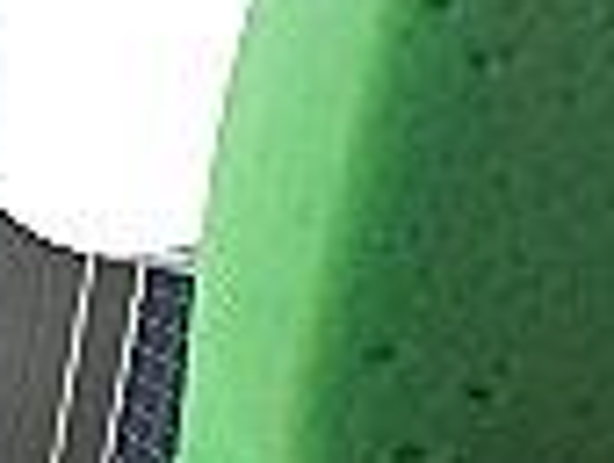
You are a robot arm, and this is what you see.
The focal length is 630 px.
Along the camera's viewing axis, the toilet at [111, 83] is 37.2 cm out.
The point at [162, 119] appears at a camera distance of 34.2 cm.
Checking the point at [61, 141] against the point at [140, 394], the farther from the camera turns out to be the point at [140, 394].
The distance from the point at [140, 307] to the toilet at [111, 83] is 74.6 cm.
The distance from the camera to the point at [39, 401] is 100.5 cm.
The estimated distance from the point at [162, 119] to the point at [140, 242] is 6.8 cm.
